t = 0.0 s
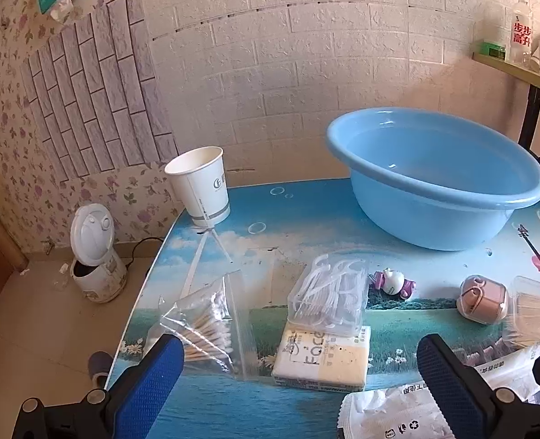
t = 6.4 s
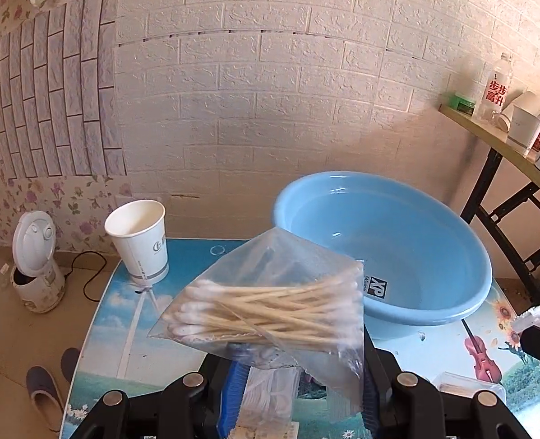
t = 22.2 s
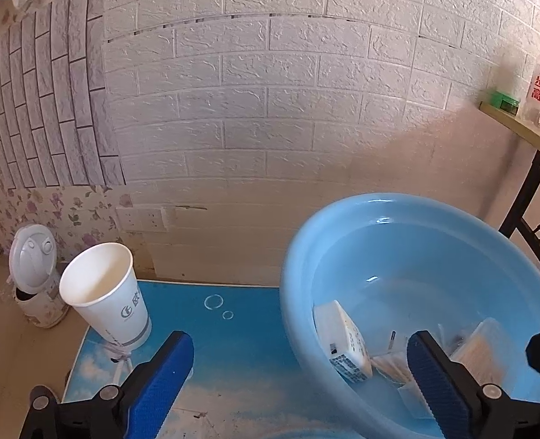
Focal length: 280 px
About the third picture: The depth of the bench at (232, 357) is 224 mm.
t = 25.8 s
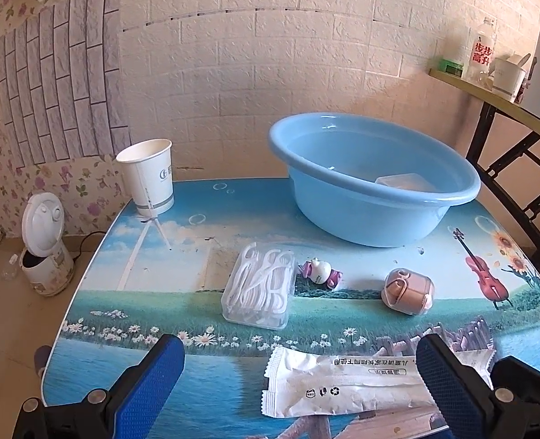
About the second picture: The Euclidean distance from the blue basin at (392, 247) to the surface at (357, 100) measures 447 mm.
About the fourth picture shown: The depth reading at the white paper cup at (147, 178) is 314 mm.
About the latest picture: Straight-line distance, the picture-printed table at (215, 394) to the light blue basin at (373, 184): 199 mm.
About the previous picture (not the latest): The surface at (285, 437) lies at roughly 163 mm from the camera.
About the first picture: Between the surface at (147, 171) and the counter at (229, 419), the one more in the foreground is the counter at (229, 419).
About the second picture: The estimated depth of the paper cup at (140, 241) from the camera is 277 mm.
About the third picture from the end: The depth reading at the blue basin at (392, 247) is 378 mm.
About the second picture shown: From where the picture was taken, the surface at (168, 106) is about 674 mm away.
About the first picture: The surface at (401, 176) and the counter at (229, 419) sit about 221 mm from each other.
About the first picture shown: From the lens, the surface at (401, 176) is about 192 mm away.
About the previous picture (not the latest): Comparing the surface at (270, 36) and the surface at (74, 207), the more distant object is the surface at (74, 207).
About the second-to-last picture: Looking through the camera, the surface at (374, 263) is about 273 mm away.
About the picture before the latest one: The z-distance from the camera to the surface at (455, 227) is 253 mm.
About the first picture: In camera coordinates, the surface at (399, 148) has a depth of 364 mm.
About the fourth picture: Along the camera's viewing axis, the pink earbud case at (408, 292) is 209 mm out.
